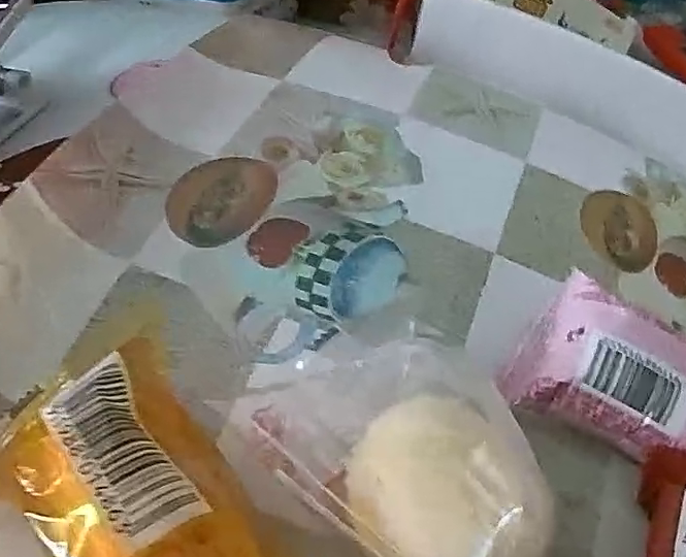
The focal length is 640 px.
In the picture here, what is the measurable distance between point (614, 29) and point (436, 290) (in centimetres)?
32.7

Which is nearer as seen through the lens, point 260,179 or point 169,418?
point 169,418

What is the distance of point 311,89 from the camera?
30.7 centimetres

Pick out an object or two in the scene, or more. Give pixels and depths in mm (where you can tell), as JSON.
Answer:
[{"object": "clear bag", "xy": [435, 486]}, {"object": "pink packet", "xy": [641, 383], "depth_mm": 181}, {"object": "yellow packet", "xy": [145, 527], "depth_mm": 122}, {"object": "white board", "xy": [683, 104], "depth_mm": 327}]

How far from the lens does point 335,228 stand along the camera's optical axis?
0.248m

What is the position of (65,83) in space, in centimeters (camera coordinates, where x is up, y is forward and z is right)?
(11.4, 31.0, -14.5)

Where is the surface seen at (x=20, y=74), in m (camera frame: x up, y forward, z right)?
(0.115, 0.284, -0.160)

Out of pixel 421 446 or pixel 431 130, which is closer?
pixel 421 446

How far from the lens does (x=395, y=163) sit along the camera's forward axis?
27.8cm

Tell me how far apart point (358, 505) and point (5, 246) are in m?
0.149

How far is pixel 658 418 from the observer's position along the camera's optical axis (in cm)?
17.7

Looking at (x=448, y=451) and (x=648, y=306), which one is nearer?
(x=448, y=451)

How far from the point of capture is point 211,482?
14.1cm

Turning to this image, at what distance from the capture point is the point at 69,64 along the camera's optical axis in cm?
32.2

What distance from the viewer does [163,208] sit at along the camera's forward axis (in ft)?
0.803

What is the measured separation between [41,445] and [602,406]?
0.519ft

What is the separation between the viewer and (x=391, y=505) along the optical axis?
13.6cm

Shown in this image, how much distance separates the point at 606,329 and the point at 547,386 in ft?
0.093
